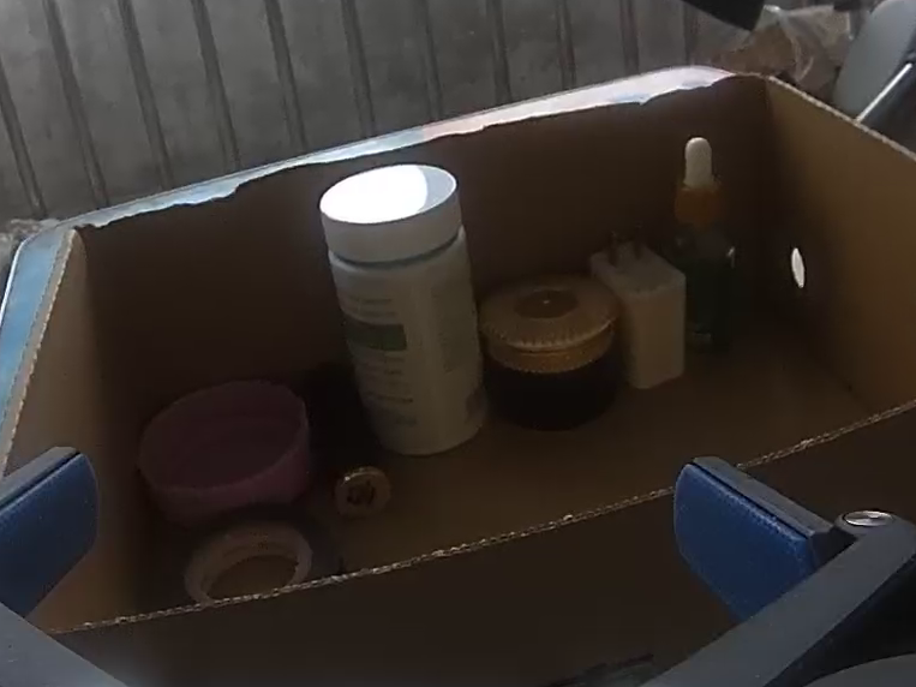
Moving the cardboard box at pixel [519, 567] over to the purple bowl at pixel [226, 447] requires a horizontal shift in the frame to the left.
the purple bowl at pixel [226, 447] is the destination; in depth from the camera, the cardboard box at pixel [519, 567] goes farther
